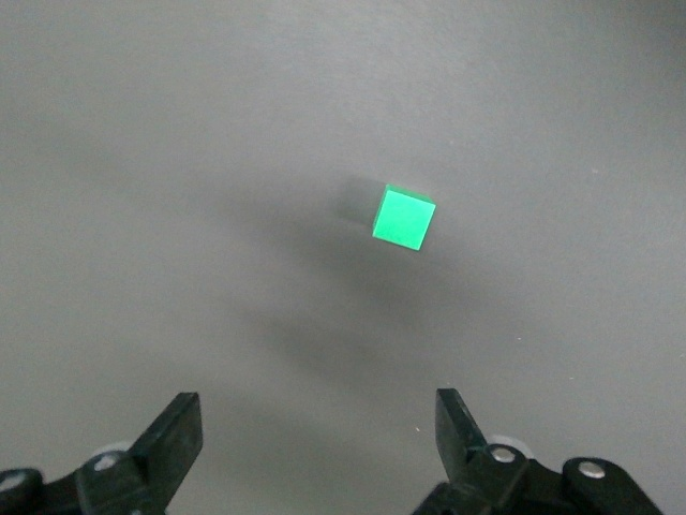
Input: How far forward is the green cube at (405,211), measured from the fingertips along where the gripper points?
Output: roughly 139 mm
Input: alignment move for the green cube at (405,211)?
Output: 52 mm to the right and 86 mm up
